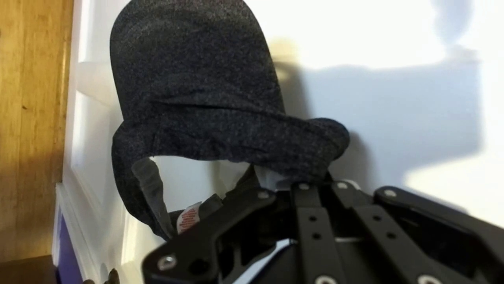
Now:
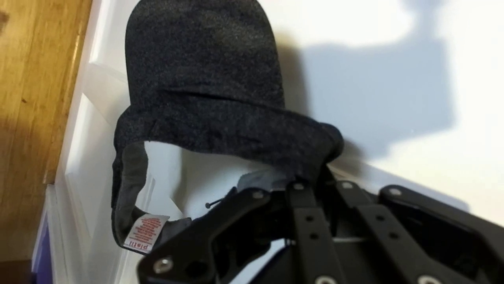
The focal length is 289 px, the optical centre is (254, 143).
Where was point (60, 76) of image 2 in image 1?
[54, 81]
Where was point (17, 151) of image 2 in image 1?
[24, 155]
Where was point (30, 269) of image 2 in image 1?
[52, 264]
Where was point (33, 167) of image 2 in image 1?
[41, 168]
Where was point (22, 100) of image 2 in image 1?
[22, 107]
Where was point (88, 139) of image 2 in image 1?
[88, 128]
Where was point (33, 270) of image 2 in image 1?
[55, 264]
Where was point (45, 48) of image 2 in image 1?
[36, 57]
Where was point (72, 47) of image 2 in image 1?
[61, 53]
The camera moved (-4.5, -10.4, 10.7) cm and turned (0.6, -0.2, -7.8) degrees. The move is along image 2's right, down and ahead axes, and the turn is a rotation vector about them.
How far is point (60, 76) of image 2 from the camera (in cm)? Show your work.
Same point in image 1: (54, 81)
Lens distortion: small
Corrected for the turn = (54, 81) rotated by (-0.6, 0.2, 7.8) degrees = (66, 58)
Disparity in y = 58 - 76 = -18 px
Pixels from centre = 58 - 143 = -85 px
Depth = (focal length × move down - pixels from centre × move ahead) / disparity = (289 × (-10.4) - (-85) × 10.7) / (-18) = (-3005.6 - (-909.5)) / (-18) = -2096.1 / (-18) = 116.4 cm
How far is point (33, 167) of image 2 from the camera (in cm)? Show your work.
Same point in image 1: (41, 168)
Lens distortion: small
Corrected for the turn = (41, 168) rotated by (-0.6, 0.2, 7.8) degrees = (41, 142)
Disparity in y = 142 - 167 = -25 px
Pixels from centre = 142 - 143 = -1 px
Depth = (focal length × move down - pixels from centre × move ahead) / disparity = (289 × (-10.4) - (-1) × 10.7) / (-25) = (-3005.6 - (-10.7)) / (-25) = -2994.9 / (-25) = 119.8 cm
